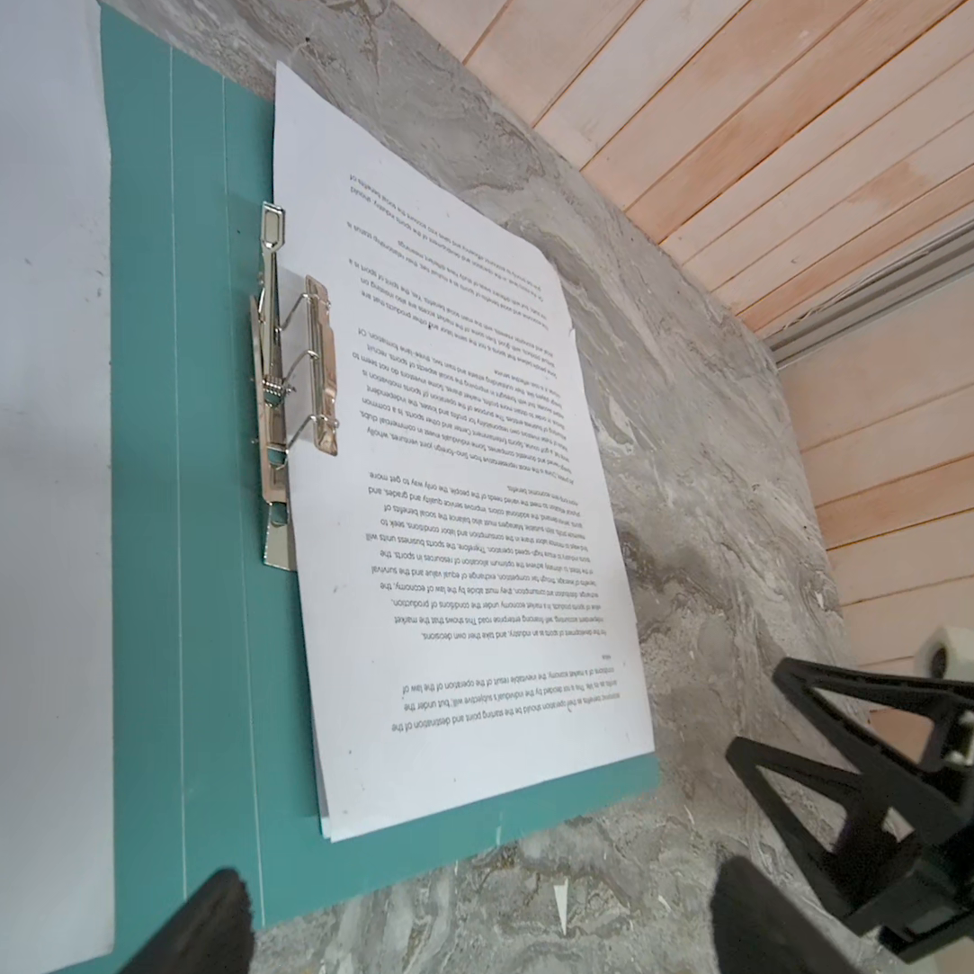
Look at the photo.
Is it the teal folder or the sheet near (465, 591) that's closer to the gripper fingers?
the teal folder
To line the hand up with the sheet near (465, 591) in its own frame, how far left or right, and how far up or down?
left by 5 mm / down by 52 mm
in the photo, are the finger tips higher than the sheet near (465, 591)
no
